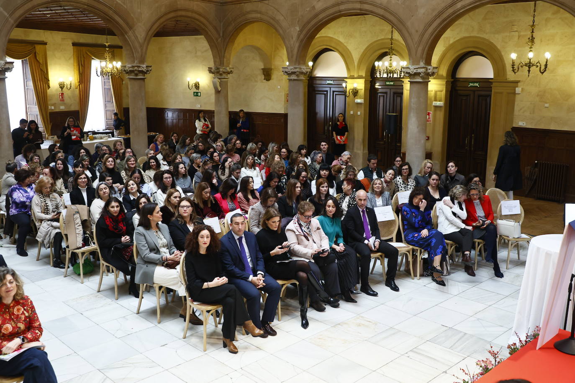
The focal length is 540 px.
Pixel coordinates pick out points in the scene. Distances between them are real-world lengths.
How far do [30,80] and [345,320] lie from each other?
1387cm

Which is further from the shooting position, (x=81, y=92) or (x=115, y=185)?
(x=81, y=92)

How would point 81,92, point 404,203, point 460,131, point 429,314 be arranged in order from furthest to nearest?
1. point 81,92
2. point 460,131
3. point 404,203
4. point 429,314

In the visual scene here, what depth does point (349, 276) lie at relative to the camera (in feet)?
20.7

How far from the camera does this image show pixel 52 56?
53.3 ft

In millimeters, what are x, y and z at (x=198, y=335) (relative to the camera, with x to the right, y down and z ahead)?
(-895, 1459, 5465)

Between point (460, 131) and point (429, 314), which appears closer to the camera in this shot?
point (429, 314)

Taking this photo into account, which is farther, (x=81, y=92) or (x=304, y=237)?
(x=81, y=92)

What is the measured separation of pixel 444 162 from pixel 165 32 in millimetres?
10039

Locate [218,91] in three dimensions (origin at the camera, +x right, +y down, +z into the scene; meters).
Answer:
(-1.82, -2.64, 14.28)

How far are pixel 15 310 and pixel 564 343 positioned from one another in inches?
158

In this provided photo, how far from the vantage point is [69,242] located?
265 inches

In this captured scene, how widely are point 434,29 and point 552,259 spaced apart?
22.6 ft

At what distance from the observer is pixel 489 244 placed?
7.29 metres

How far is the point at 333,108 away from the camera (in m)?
16.0

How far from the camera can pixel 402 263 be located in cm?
773

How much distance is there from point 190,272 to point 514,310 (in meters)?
3.69

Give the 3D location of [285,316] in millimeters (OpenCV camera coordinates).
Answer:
(-25, 1369, 5918)

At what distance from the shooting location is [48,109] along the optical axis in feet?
53.3

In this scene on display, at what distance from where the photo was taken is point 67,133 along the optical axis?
12.2 meters

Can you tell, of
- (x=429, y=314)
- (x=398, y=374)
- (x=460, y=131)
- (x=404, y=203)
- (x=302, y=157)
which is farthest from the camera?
(x=460, y=131)

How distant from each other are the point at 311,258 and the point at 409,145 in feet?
19.1

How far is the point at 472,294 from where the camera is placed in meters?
6.61
